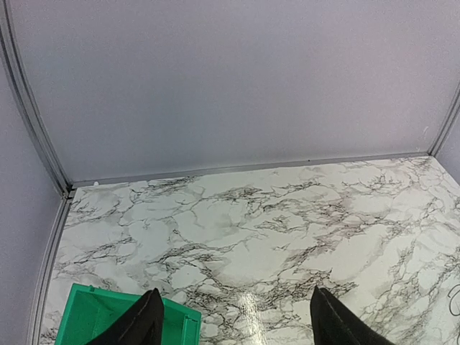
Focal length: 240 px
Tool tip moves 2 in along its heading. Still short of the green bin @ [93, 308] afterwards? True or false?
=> true
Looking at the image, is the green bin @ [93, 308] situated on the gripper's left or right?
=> left
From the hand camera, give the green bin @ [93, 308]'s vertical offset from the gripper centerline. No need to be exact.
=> 8 in down
